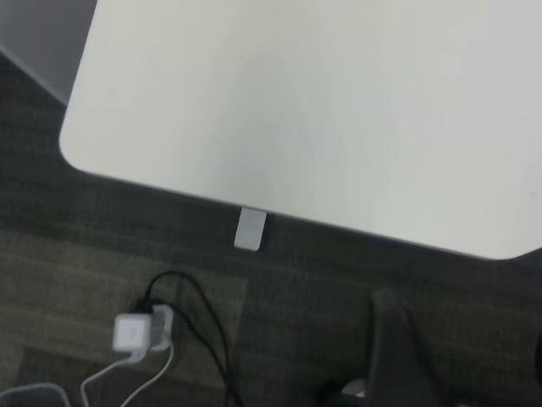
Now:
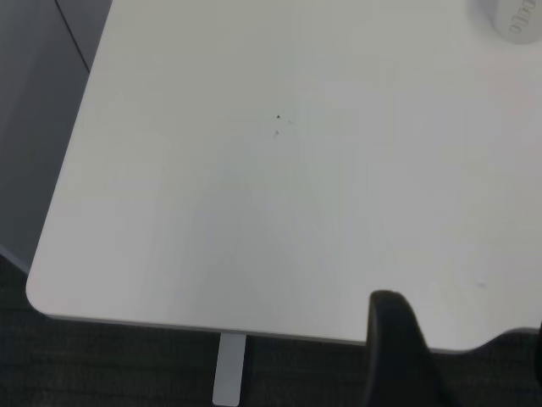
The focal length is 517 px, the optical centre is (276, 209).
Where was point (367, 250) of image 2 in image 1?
[417, 144]
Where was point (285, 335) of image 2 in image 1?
[318, 222]
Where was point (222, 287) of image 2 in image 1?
[258, 165]
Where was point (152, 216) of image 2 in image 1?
[189, 79]
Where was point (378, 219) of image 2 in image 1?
[436, 110]
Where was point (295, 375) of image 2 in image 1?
[314, 229]
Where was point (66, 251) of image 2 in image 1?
[99, 107]
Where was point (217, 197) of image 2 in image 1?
[261, 66]
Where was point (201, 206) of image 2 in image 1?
[243, 73]
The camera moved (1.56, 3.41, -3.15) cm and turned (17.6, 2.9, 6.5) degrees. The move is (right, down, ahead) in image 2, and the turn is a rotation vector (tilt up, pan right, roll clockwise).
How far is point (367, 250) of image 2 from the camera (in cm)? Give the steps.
Match in image 1: (417, 144)
Lens distortion: small
Without the rotation = (417, 144) rotated by (-17.6, -2.9, -6.5) degrees = (391, 290)
Disparity in y = 290 - 250 = 40 px
Pixels from centre = 290 - 209 = 81 px
Depth = (focal length * move down - pixels from centre * move ahead) / disparity = (517 * 3.41 - 81 * (-3.15)) / 40 = (1762.97 - (-255.15)) / 40 = 2018.12 / 40 = 50.5 cm
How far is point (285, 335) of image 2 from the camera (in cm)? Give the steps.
Match in image 1: (318, 222)
Lens distortion: small
Without the rotation = (318, 222) rotated by (-17.6, -2.9, -6.5) degrees = (304, 383)
Disparity in y = 383 - 335 = 48 px
Pixels from centre = 383 - 209 = 174 px
Depth = (focal length * move down - pixels from centre * move ahead) / disparity = (517 * 3.41 - 174 * (-3.15)) / 48 = (1762.97 - (-548.1)) / 48 = 2311.07 / 48 = 48.1 cm
